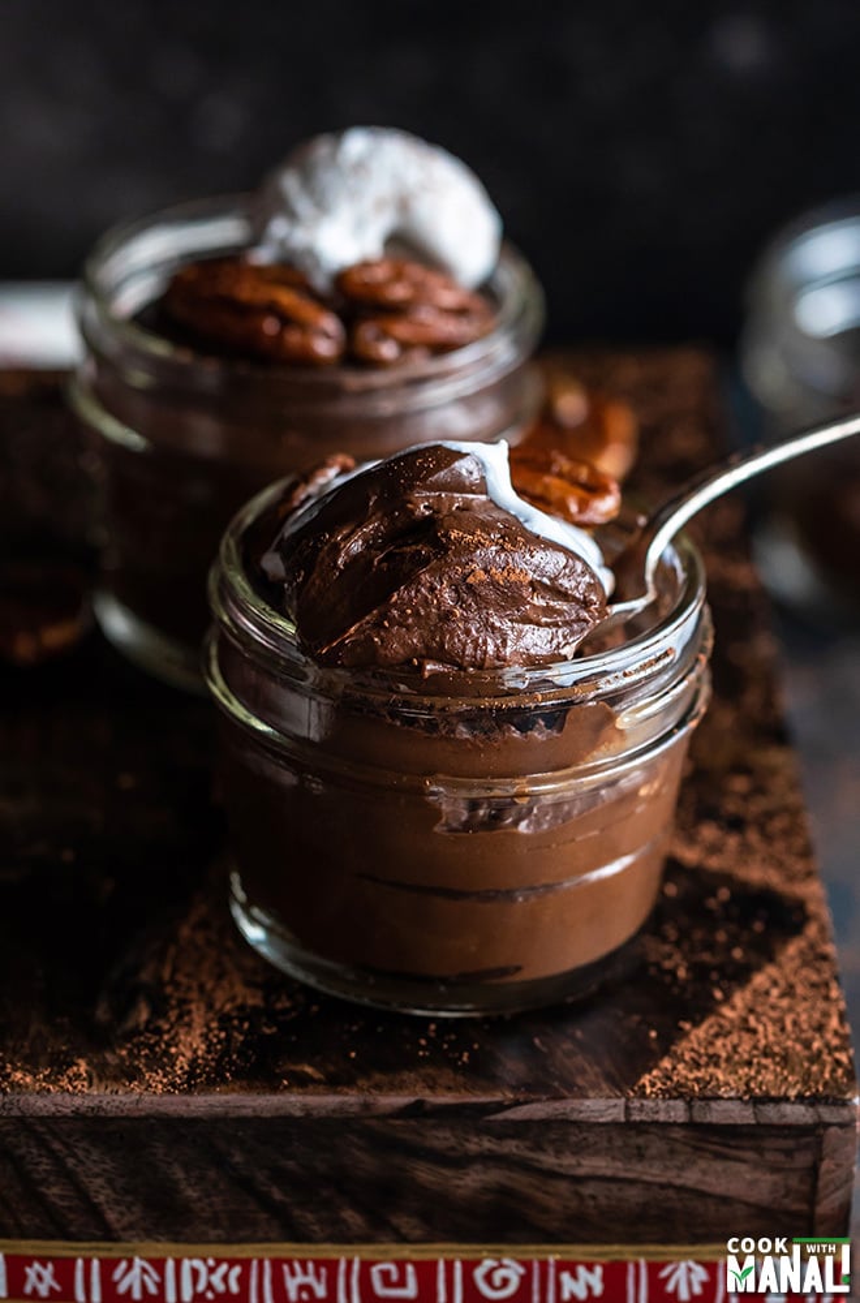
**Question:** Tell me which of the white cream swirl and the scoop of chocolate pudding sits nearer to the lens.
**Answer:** the scoop of chocolate pudding

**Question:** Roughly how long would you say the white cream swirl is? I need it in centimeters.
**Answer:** 4.1 cm

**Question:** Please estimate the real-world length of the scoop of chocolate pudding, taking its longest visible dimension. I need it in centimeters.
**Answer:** 4.6 cm

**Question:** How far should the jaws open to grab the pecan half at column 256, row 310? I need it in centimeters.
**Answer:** 1.5 cm

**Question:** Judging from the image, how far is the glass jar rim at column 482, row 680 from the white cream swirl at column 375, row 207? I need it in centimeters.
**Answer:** 12.3 cm

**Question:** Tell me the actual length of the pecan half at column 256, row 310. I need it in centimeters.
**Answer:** 3.0 cm

